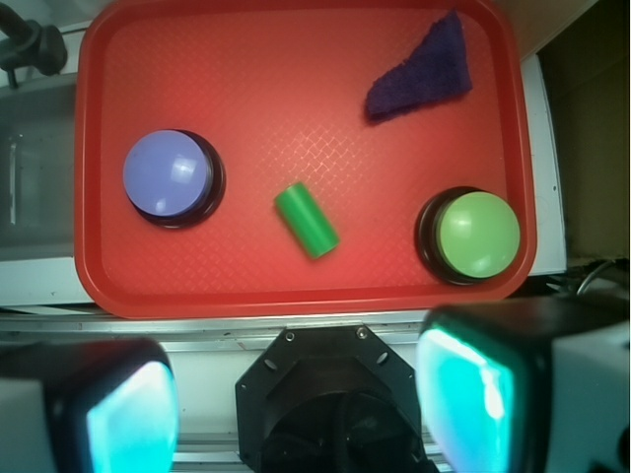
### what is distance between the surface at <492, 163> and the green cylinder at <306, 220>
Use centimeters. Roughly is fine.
18 cm

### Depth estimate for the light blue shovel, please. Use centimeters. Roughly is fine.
I don't see the light blue shovel anywhere in the frame.

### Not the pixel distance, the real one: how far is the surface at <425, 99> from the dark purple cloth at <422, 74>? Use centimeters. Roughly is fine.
2 cm

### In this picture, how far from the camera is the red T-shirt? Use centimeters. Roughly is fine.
I'd need a view that shows the red T-shirt, and this one doesn't.

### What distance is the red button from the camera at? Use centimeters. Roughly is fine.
I can't answer that: there isn't a red button in the photo.

